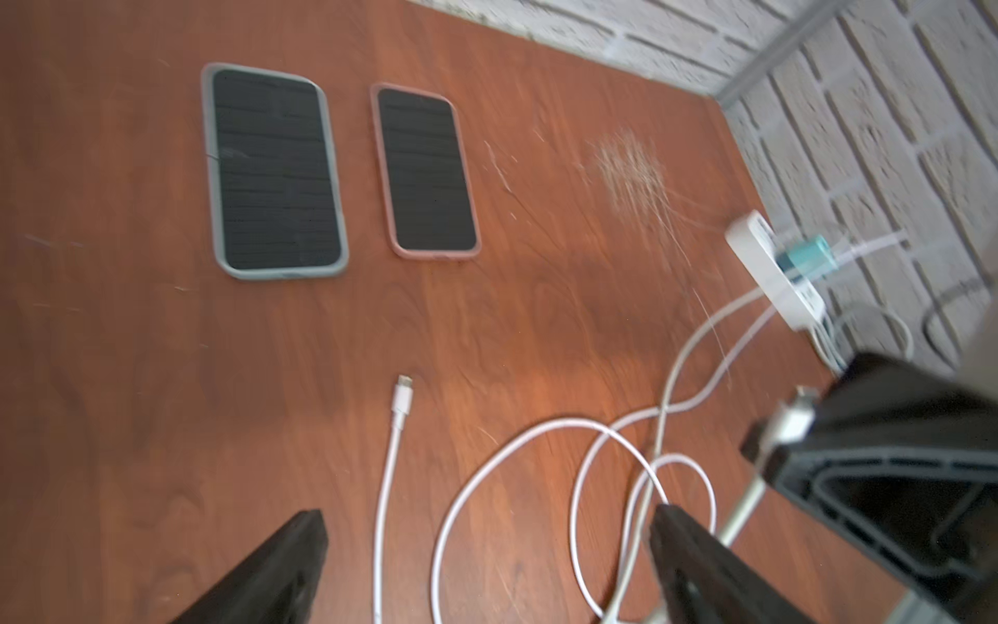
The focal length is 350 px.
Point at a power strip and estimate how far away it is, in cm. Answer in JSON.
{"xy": [795, 297], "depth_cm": 46.7}
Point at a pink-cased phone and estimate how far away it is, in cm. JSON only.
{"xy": [417, 254], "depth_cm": 27.2}
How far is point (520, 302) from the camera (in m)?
0.302
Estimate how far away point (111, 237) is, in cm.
19.9
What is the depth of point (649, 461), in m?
0.311
